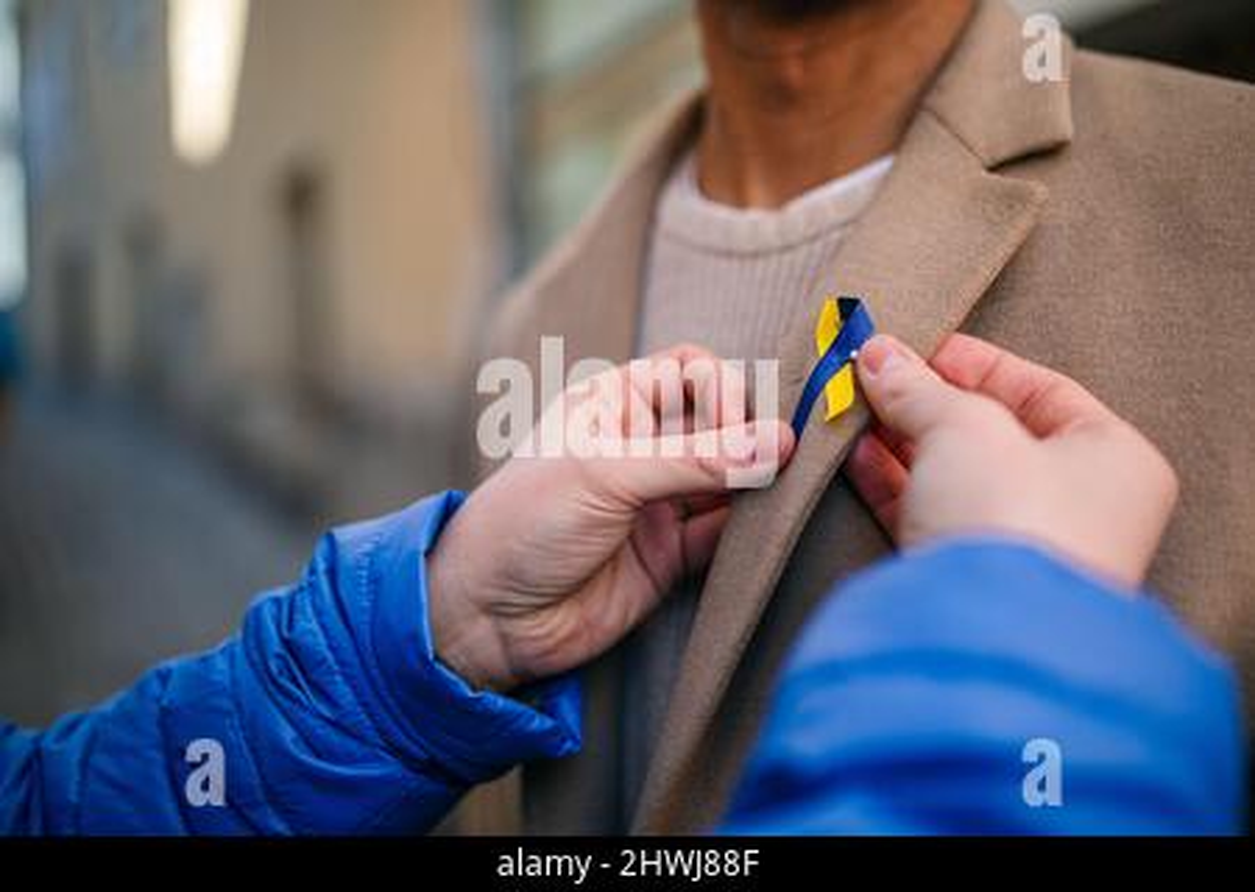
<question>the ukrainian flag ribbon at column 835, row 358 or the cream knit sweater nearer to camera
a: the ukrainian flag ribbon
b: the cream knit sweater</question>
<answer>a</answer>
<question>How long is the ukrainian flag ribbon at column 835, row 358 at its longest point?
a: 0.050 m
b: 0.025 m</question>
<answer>a</answer>
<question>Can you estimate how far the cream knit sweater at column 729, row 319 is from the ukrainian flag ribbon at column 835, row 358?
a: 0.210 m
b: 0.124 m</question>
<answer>b</answer>
